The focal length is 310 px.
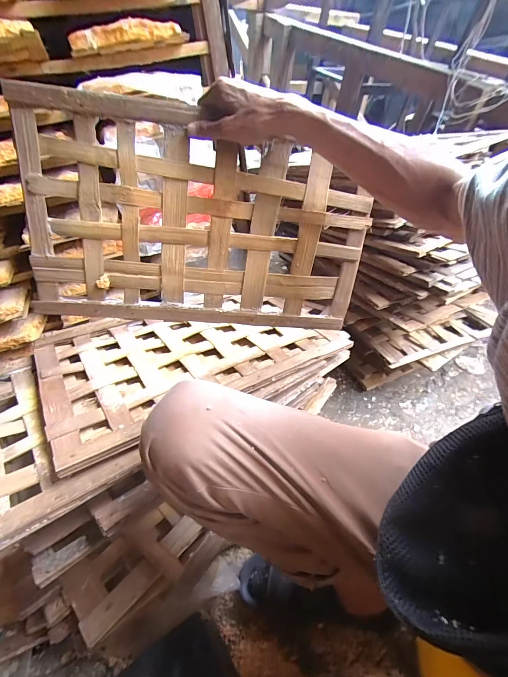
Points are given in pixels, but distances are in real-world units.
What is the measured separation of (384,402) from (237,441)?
0.668 metres

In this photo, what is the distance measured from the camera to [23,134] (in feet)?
1.410

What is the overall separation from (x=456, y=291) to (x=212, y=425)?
63.1 cm

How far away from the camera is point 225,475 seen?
28.6 centimetres

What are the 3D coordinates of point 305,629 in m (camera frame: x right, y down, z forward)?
(0.085, 0.484, 0.511)

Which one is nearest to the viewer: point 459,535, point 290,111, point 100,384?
point 459,535

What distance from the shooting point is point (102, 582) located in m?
0.457

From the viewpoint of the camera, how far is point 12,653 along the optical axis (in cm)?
46.4

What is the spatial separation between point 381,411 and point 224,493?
652mm

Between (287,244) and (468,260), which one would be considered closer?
(287,244)

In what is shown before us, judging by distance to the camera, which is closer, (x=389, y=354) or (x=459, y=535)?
(x=459, y=535)

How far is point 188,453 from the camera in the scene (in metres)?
0.278

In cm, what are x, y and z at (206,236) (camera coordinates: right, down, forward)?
(-7.6, -16.3, 50.2)

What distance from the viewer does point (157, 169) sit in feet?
1.507

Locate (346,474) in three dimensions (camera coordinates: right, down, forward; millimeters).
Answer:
(99, 147, 335)

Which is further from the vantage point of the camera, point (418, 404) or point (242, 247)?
point (418, 404)

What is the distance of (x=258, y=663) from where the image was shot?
1.575 ft

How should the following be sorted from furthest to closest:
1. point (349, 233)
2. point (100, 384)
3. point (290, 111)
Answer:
point (349, 233) > point (100, 384) > point (290, 111)

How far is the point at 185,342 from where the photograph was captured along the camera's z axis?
59.8 cm

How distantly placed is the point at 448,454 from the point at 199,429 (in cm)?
23.0

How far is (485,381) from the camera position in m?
0.892

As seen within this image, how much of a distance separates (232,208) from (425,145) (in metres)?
0.509

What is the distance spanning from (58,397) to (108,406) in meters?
0.077
